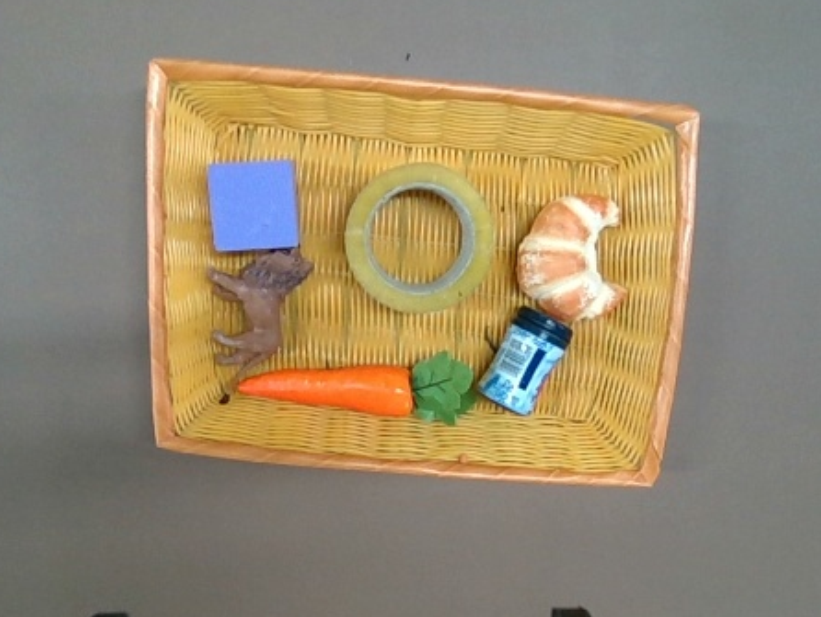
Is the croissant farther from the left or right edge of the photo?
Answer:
Left.
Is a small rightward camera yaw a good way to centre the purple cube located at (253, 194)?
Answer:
No.
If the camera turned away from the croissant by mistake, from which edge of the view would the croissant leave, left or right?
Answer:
Right.
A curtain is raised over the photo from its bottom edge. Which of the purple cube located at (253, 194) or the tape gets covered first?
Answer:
The tape.
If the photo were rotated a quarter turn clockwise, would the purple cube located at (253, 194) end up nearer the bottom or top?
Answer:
Top.
